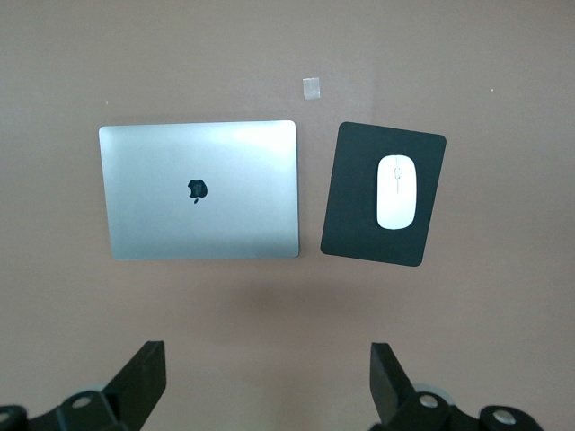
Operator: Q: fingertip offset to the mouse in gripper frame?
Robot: Right: 16.6 centimeters, up: 10.6 centimeters, forward: 35.7 centimeters
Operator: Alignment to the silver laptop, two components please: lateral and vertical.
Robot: Left: 12.8 centimeters, up: 7.3 centimeters
